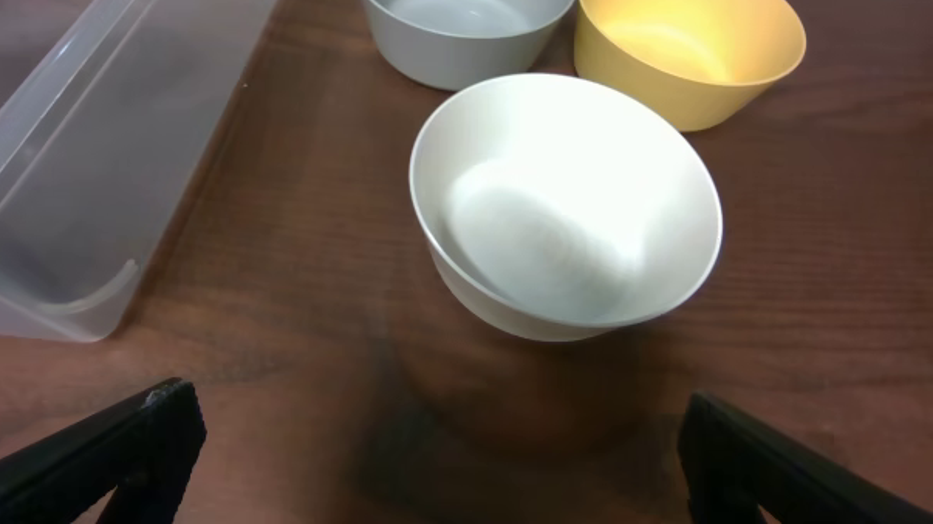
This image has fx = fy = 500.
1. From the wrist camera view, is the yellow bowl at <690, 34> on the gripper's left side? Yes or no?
No
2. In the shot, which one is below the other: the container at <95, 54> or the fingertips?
The fingertips
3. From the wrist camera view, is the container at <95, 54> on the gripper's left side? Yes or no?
Yes
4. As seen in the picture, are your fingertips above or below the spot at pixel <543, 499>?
Above
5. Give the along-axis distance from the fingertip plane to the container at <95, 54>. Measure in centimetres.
8.5 cm
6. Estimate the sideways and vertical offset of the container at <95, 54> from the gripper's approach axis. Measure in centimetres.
Left by 10.1 cm, up by 6.1 cm
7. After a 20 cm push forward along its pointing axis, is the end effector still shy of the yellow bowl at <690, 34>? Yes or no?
Yes
